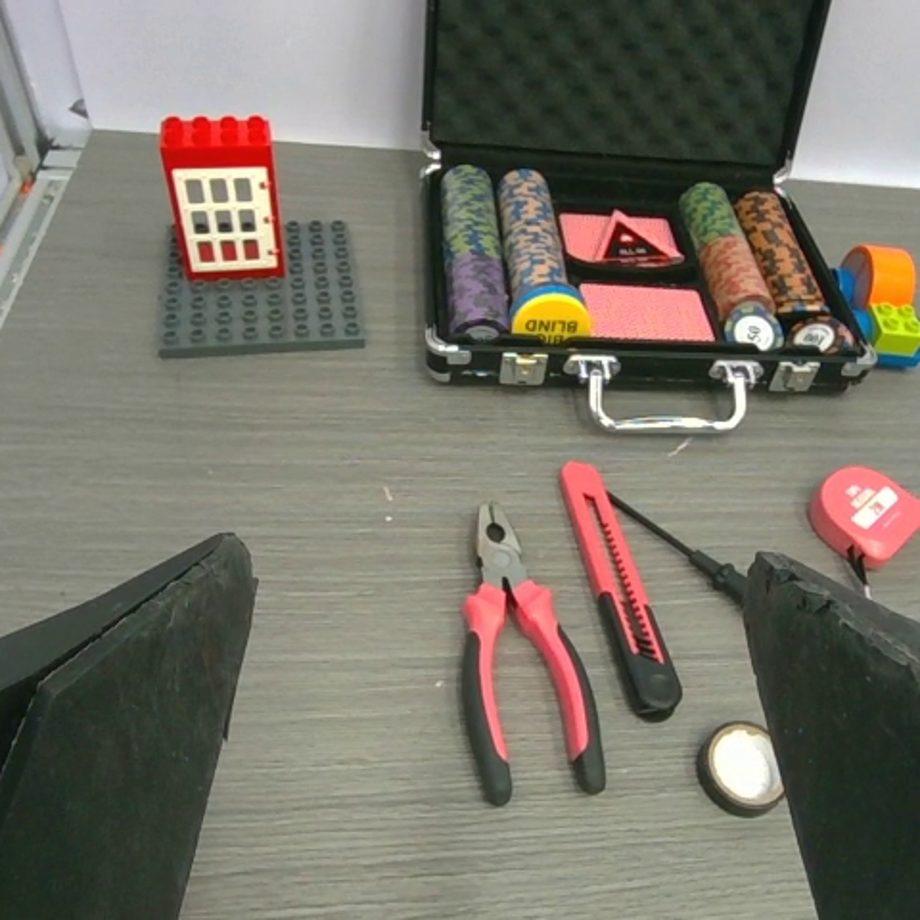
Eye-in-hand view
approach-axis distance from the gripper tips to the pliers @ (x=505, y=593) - 0.143 m
